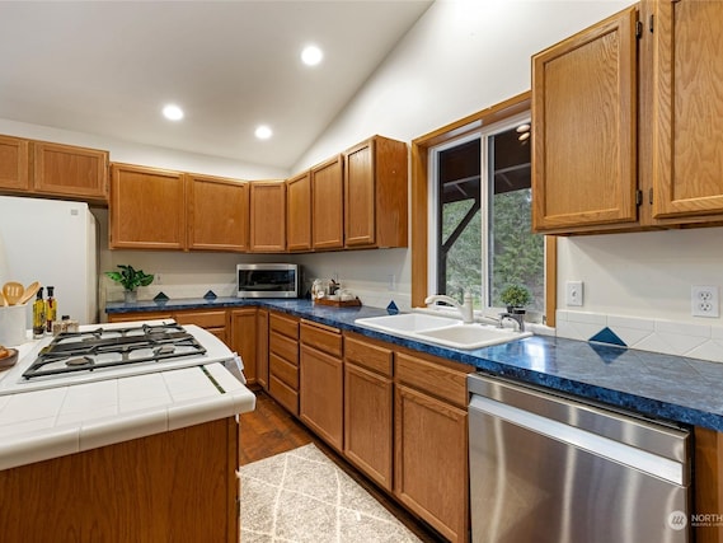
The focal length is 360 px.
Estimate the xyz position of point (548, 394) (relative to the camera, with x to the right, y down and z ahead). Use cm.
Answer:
(61, 41, 119)

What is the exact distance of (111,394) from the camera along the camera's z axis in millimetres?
926

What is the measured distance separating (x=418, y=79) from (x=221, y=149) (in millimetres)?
2265

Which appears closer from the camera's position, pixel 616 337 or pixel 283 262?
pixel 616 337

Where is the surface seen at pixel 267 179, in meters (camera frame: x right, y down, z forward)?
(-1.02, -0.99, 3.88)

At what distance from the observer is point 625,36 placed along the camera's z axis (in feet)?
4.26

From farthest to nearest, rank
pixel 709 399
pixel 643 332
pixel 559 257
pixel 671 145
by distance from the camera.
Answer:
pixel 559 257
pixel 643 332
pixel 671 145
pixel 709 399

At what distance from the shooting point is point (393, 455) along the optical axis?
185 centimetres

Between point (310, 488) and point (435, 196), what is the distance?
81.6 inches

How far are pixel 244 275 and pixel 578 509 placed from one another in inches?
131

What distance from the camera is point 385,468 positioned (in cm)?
188

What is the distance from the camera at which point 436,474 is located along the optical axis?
1608 mm

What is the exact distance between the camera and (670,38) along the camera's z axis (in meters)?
1.18

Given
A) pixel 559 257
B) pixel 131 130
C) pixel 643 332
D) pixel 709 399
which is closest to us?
pixel 709 399

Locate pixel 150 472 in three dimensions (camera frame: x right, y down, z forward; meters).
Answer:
(-0.50, 0.47, 0.84)

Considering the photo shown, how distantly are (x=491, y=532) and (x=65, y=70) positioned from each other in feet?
12.2

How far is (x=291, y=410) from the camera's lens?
2877mm

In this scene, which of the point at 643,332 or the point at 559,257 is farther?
the point at 559,257

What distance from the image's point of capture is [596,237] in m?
1.67

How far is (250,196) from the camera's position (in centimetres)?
381

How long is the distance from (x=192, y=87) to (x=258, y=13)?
88 cm

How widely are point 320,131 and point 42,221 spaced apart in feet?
8.03

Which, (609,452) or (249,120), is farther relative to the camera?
(249,120)
